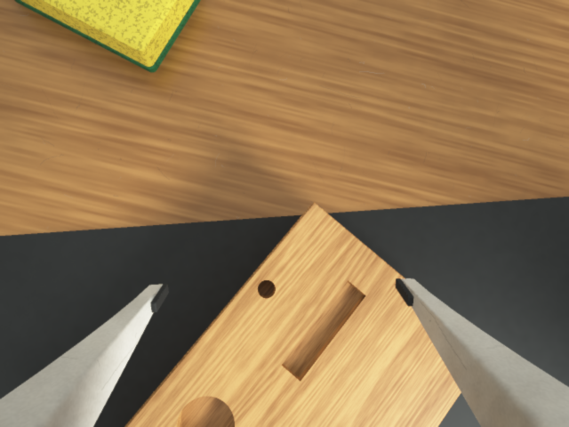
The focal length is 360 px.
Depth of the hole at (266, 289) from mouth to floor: 0.5 inches
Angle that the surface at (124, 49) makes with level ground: 90 degrees
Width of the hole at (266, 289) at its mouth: 0.3 inches
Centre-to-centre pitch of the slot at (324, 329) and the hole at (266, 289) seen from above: 1.3 inches
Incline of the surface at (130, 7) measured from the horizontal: 0 degrees
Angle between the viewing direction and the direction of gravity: 9 degrees
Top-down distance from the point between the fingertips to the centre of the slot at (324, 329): 1.3 inches
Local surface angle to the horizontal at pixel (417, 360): 0 degrees
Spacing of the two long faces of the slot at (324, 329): 0.5 inches
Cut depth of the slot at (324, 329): 0.2 inches
